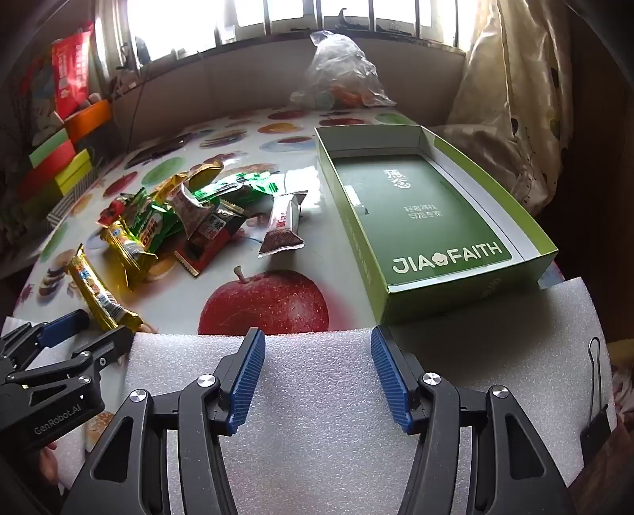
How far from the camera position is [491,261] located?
151 millimetres

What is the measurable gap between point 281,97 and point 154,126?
0.39 metres

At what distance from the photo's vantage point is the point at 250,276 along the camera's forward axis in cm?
16.5

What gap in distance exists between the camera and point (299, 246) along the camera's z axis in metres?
0.16

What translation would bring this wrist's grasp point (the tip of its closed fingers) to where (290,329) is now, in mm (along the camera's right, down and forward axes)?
(-16, -2, 8)

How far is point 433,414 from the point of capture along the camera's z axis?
0.06 meters

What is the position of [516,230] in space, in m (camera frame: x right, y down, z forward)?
(0.169, -0.033, 0.152)

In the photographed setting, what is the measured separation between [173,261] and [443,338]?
0.21 m

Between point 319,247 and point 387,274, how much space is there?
5.4 centimetres

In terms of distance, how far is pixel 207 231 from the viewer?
7.09 inches

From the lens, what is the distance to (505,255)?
0.15m

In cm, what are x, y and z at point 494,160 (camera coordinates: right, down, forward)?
(44.8, -27.3, 44.4)

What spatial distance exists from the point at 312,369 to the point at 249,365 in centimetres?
3.7

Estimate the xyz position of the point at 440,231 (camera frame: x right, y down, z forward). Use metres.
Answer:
(0.100, -0.031, 0.177)

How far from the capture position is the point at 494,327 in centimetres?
11.9

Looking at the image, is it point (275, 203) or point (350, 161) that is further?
point (350, 161)

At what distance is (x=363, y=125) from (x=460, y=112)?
0.52 m

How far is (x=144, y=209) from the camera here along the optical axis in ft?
0.68

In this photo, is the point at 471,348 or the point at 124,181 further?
the point at 124,181

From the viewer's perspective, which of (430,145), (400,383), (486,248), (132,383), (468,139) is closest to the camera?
(400,383)

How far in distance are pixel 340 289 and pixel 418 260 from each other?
6.0 cm

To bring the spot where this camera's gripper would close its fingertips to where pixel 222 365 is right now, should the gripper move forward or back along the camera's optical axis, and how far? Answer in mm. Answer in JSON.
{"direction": "back", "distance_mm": 44}

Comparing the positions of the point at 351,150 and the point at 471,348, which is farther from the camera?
the point at 351,150

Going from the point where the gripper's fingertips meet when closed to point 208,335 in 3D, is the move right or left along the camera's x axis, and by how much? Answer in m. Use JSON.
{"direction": "left", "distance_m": 0.065}

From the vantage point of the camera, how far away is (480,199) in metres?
0.19

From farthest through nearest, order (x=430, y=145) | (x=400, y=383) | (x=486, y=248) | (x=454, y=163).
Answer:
(x=430, y=145) > (x=454, y=163) > (x=486, y=248) > (x=400, y=383)

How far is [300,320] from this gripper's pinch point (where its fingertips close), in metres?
0.02
